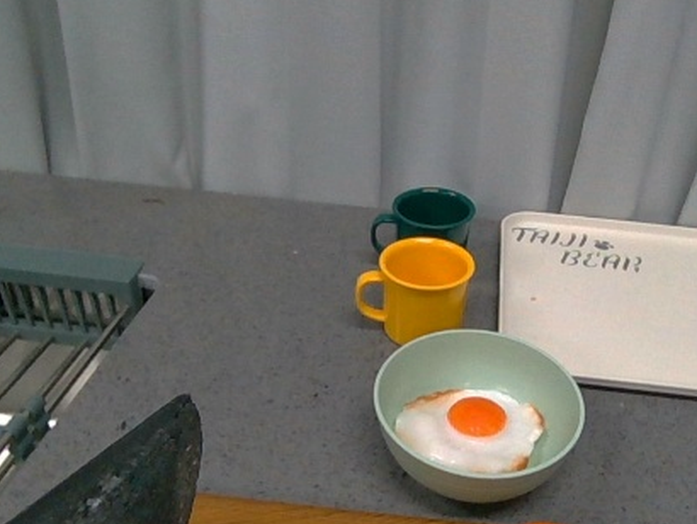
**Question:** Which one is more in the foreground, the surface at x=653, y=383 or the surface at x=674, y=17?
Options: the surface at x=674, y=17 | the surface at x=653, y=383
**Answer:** the surface at x=653, y=383

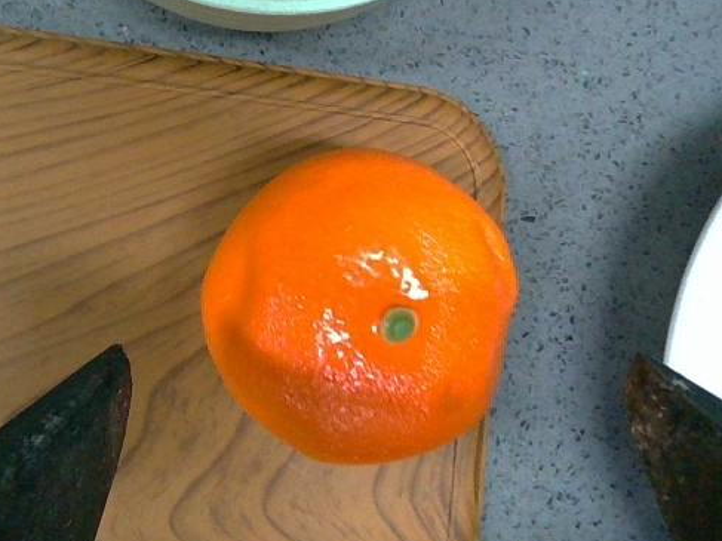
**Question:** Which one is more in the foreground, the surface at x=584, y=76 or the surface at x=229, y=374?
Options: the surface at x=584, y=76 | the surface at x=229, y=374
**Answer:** the surface at x=229, y=374

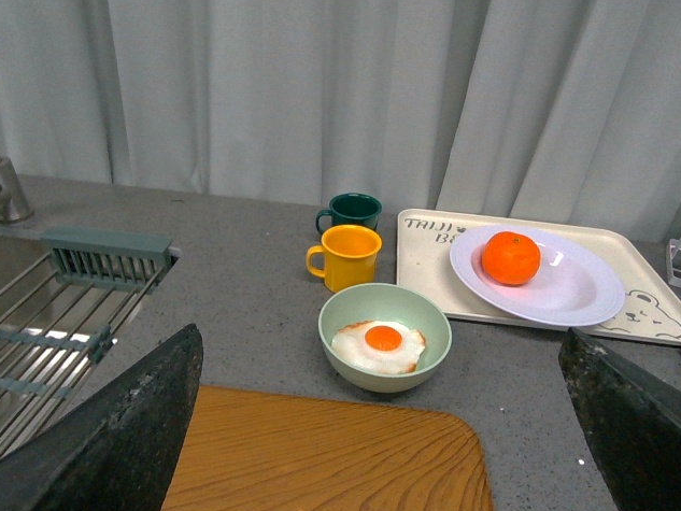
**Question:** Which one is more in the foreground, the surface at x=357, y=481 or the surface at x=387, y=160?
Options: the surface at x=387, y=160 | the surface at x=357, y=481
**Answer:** the surface at x=357, y=481

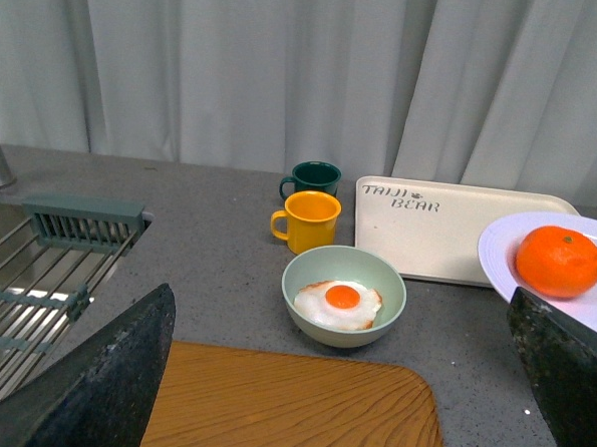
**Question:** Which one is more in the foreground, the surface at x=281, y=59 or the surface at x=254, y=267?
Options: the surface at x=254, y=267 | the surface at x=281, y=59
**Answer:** the surface at x=254, y=267

